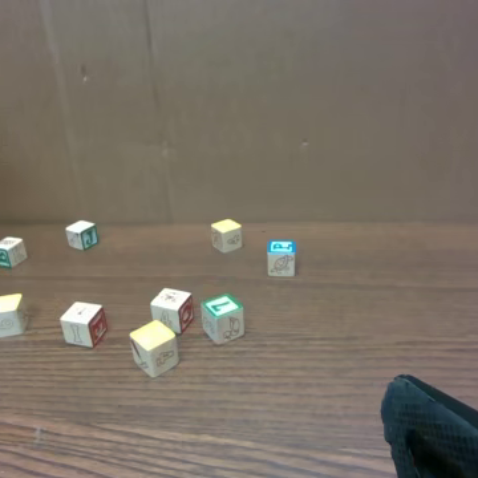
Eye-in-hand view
Operator: In an image editor, if I drag the blue-faced cube @ 280,247 horizontally until it overlaps the gripper, which direction, right or left, do I drag?
Robot: left
Operator: To check whether a tray fits between them, you run a ruler from the blue-faced cube @ 280,247 toward the wooden cube @ 150,339. Which way in the picture does it point, right or left?
Robot: left
Operator: Scrolling through this picture from its upper end, which of the blue-faced cube @ 280,247 or the wooden cube @ 150,339 do you come across first?
Robot: the blue-faced cube
Operator: To shove the wooden cube @ 150,339 toward the middle of the image, which side of it do you press on, left or right?
Robot: left
